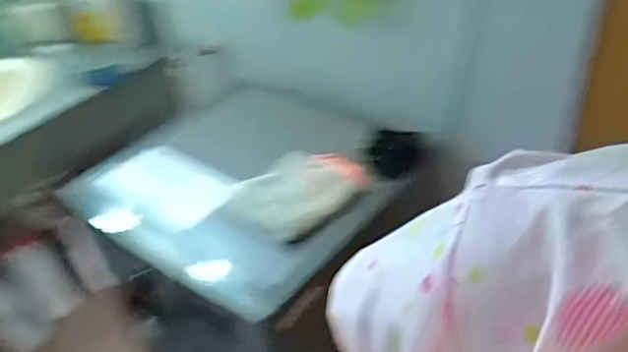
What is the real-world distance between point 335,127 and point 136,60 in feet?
1.960

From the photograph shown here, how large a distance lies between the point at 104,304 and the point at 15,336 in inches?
10.55

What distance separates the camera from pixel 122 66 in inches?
62.41

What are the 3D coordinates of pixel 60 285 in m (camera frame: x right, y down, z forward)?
(-0.757, 0.328, 1.708)

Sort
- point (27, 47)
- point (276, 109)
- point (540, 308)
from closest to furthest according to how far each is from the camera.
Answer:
point (540, 308), point (276, 109), point (27, 47)

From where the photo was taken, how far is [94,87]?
152.8 cm

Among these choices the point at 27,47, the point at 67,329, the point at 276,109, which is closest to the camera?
the point at 276,109

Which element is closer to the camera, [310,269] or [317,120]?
[310,269]

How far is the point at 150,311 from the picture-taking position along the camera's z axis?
101.6cm

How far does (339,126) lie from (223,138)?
0.300 m

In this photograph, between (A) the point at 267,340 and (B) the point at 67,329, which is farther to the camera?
(B) the point at 67,329

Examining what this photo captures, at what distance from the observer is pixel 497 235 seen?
0.219 metres

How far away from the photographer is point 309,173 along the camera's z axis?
1030 millimetres

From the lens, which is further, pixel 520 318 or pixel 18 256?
pixel 18 256

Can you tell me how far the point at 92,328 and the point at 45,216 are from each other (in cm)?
38.9

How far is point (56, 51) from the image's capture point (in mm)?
1508

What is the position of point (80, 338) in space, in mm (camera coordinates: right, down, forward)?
(-731, 510, 1787)

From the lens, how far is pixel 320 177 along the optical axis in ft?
3.351

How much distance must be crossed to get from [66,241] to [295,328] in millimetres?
1063

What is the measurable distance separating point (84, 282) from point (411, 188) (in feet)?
3.811

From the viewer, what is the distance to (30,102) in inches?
60.53

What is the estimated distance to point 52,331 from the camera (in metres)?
1.750

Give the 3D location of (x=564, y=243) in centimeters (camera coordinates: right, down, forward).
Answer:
(8.6, 2.3, 19.6)
